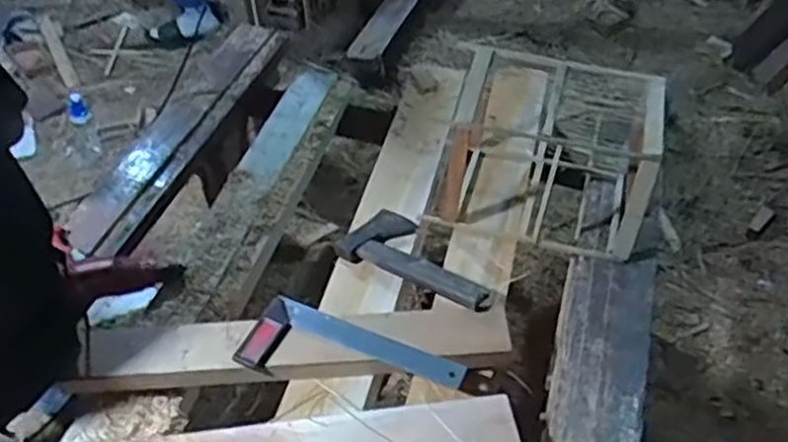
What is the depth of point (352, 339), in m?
1.05
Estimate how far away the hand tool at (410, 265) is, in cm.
120.0
